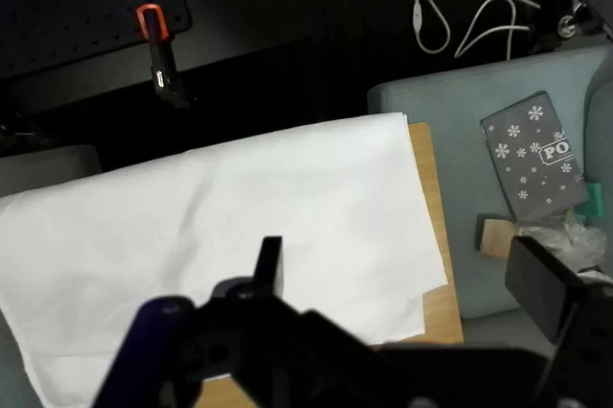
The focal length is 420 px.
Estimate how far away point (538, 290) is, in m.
0.139
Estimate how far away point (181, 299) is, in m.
0.111
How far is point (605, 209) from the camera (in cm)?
101.5
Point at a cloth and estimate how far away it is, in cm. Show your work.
Location: (313, 187)
Opposite edges: (0, 308), (428, 215)
Span in the image = sqrt((428 - 0)^2 + (308 - 215)^2) = 438 px
Physical span: about 67.1 cm
Distance from the camera = focal length * physical span / span in the image = 420 * 67.1 / 438 = 64.3 cm
